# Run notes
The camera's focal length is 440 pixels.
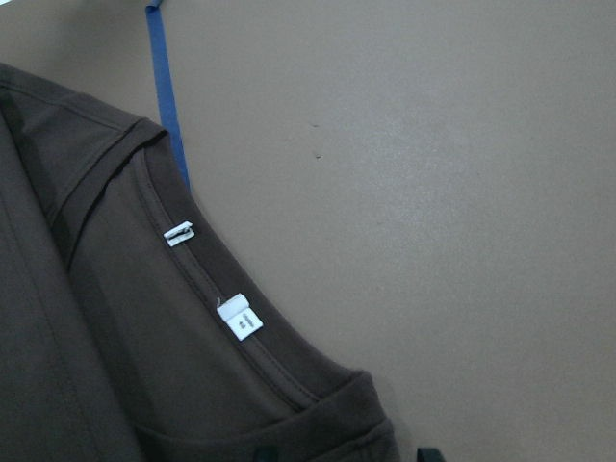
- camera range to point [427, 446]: 17 cm
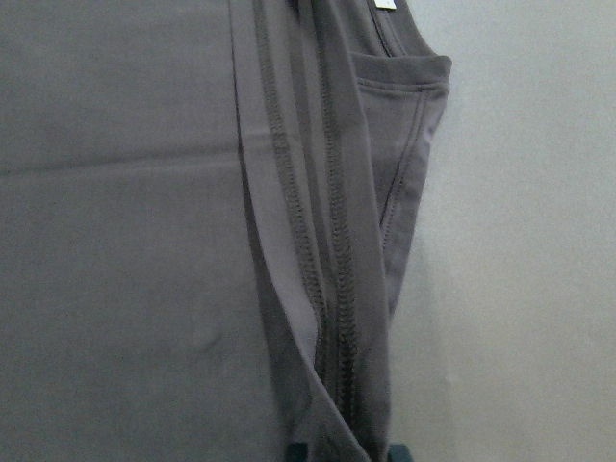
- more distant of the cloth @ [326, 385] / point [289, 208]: point [289, 208]
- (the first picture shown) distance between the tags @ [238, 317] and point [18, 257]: 12 cm
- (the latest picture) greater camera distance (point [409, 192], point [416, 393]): point [409, 192]
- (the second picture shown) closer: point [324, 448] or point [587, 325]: point [324, 448]
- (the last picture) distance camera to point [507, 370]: 18 cm
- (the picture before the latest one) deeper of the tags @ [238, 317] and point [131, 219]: point [131, 219]
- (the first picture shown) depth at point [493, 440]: 17 cm
